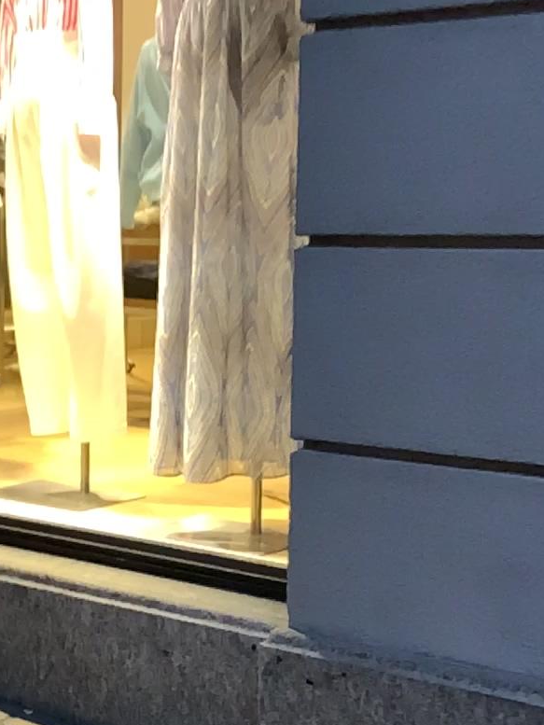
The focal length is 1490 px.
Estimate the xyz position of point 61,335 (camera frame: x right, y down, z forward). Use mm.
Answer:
(-571, -74, 4013)

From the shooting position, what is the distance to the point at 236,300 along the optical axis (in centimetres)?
355

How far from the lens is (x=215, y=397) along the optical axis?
3.58 metres

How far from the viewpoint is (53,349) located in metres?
4.04

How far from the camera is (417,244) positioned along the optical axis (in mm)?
2816

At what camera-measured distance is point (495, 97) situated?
271cm

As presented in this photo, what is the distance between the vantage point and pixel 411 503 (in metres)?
2.87

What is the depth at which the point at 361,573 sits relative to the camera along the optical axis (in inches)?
115

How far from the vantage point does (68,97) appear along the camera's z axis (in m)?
3.96

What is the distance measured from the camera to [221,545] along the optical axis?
345 centimetres
